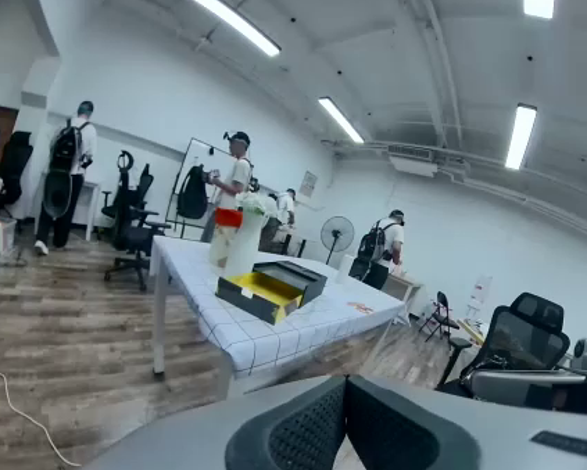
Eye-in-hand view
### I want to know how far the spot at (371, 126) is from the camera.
3.92m

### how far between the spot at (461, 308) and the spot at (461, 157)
2.70m

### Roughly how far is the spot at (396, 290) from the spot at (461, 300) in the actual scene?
1.29m

